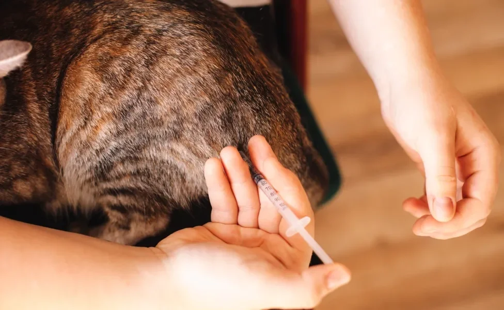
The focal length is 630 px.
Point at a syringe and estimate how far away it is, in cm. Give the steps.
Position in the image: (287, 213)
Edge pixels: (239, 153), (329, 263)
Size in the image = √((329 − 239)² + (263 − 153)²) = 142 px
Physical size ≈ 10.5 cm
Depth = focal length × physical size / size in the image = 630 × 10.5 / 142 = 46.6 cm
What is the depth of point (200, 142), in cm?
50.6
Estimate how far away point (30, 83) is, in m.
0.55
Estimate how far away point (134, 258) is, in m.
0.45
